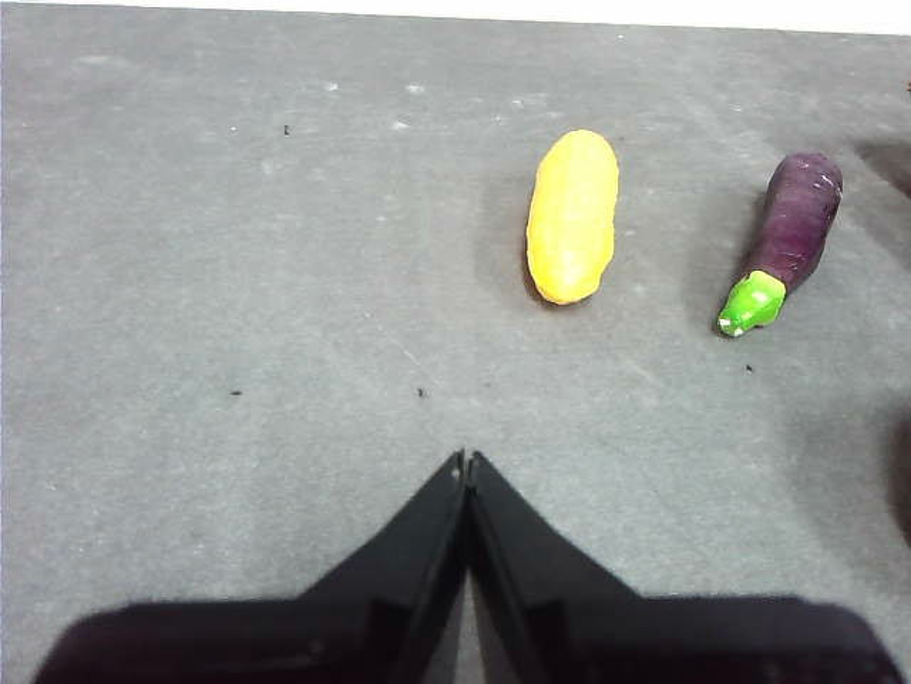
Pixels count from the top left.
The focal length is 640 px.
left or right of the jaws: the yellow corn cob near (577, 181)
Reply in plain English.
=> To grasp the yellow corn cob near (577, 181), the jaws have to slide right.
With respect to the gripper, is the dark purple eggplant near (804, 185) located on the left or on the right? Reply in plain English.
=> Horizontally, the dark purple eggplant near (804, 185) is offset from the gripper to the right.
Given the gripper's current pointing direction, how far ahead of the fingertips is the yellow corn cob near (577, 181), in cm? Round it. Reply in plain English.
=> Depth-wise, along the approach, the yellow corn cob near (577, 181) lies in front of the fingers by 21 centimetres.
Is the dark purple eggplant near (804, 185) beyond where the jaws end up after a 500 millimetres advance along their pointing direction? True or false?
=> false
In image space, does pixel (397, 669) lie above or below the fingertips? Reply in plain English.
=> Pixel (397, 669) appears below the fingertips in the frame.
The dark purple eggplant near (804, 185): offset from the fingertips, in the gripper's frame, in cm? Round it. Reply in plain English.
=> The hand-frame displacement from the fingertips to the dark purple eggplant near (804, 185) is 18 centimetres right, 3 centimetres up and 24 centimetres forward.
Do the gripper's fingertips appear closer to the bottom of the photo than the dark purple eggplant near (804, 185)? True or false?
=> True.
